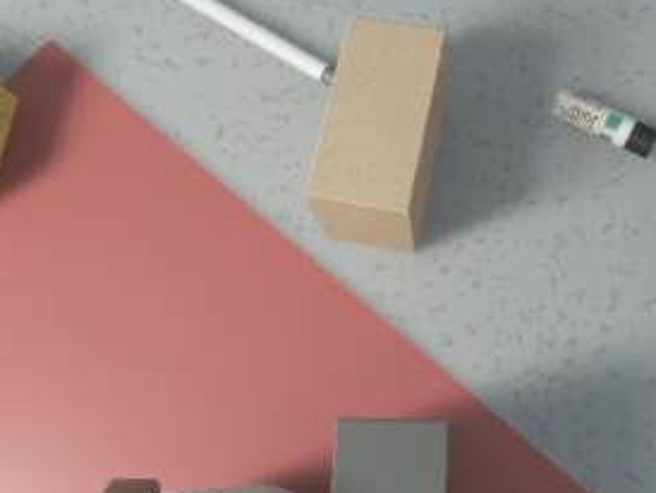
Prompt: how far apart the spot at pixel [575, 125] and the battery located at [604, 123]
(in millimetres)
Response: 15 mm

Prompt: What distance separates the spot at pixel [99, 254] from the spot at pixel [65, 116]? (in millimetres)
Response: 76 mm

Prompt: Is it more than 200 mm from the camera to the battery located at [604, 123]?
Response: yes

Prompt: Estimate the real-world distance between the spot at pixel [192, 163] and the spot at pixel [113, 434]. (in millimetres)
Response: 129 mm

